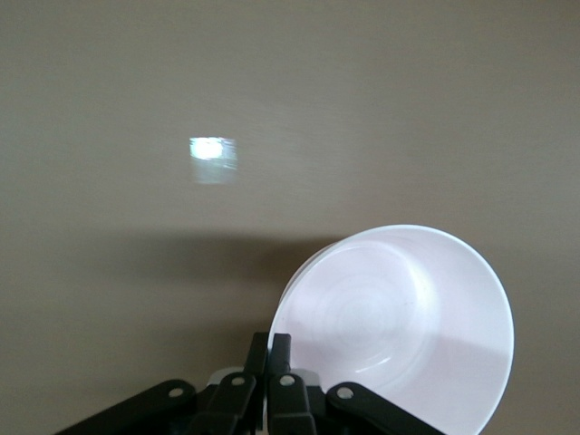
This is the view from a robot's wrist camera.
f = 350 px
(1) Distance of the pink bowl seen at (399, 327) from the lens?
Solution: The camera sees the pink bowl seen at (399, 327) at a depth of 20.6 cm.
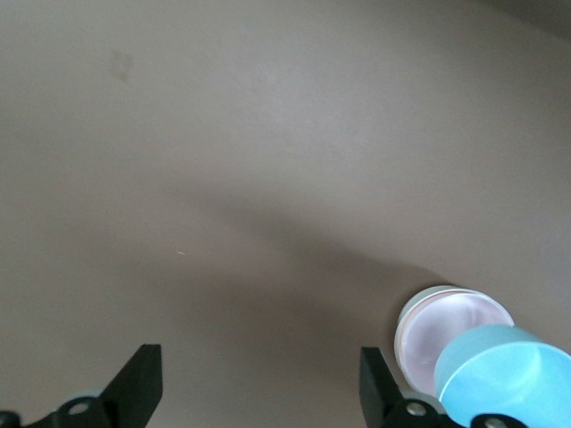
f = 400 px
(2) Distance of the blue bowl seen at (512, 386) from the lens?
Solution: The camera sees the blue bowl seen at (512, 386) at a depth of 33.3 cm.
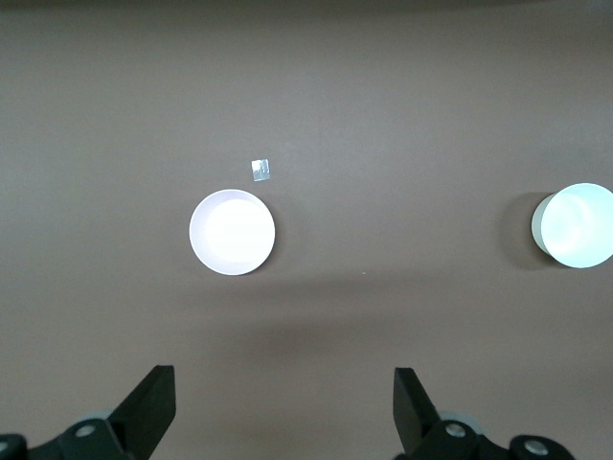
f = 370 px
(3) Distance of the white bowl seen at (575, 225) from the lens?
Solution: The camera sees the white bowl seen at (575, 225) at a depth of 54.6 cm.
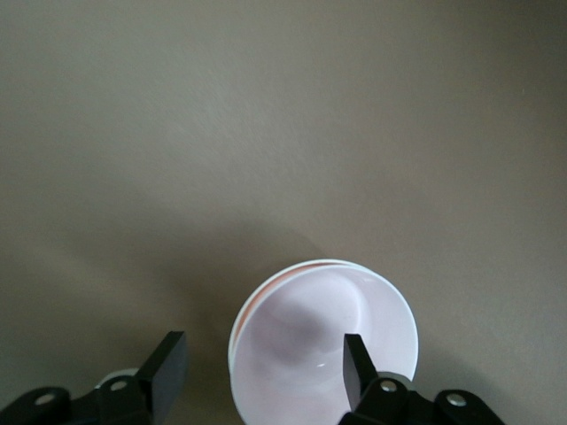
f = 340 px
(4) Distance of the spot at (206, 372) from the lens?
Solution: The camera sees the spot at (206, 372) at a depth of 25.4 cm.
